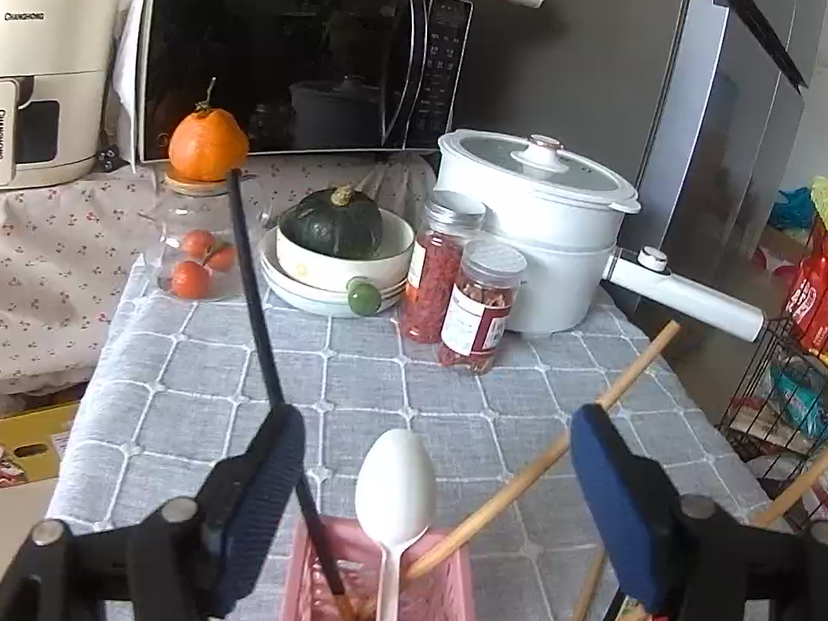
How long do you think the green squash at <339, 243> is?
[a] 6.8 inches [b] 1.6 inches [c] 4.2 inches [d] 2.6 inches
c
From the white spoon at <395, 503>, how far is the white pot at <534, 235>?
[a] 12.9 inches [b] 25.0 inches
a
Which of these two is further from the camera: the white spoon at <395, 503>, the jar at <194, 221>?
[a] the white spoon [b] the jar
b
